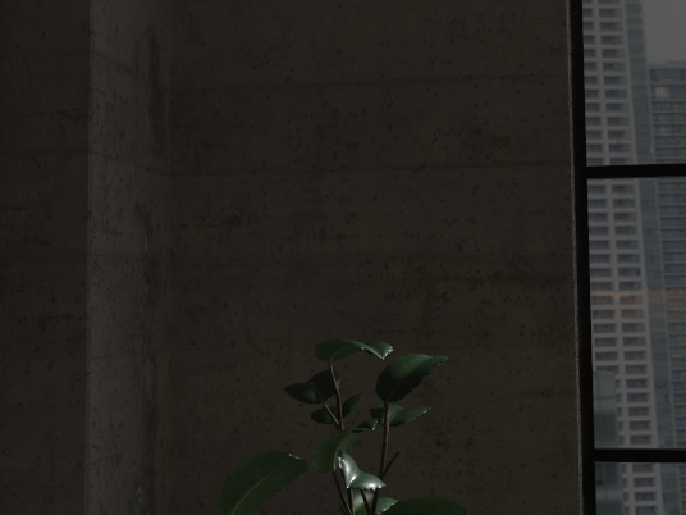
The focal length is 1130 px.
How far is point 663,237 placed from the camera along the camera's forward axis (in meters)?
2.50

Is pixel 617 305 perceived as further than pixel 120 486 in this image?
Yes

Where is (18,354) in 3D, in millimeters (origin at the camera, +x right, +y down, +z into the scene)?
(-629, 186, 2234)

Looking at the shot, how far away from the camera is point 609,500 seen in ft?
8.22

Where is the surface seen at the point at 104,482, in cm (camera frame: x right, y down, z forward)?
(-47, 44, 227)

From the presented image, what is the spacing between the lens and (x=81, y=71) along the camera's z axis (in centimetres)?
223

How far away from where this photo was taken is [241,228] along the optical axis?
8.57 ft

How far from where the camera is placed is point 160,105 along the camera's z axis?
2600mm

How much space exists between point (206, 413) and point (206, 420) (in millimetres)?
17

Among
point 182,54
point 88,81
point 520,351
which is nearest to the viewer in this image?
point 88,81

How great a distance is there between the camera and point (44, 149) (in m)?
2.24

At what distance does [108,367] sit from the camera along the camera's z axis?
2297mm

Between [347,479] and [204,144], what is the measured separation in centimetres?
110

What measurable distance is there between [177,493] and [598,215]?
44.9 inches

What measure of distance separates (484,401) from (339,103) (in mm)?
742

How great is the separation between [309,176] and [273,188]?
88 millimetres

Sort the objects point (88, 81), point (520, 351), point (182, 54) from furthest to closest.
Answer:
point (182, 54)
point (520, 351)
point (88, 81)

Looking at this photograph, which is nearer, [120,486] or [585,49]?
[120,486]

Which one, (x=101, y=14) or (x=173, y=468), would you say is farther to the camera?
(x=173, y=468)

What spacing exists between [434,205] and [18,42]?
94cm

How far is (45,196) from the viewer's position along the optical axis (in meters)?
2.23

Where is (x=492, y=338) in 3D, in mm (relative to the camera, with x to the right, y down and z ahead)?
(327, 178, 2493)

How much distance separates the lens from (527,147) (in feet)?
8.18
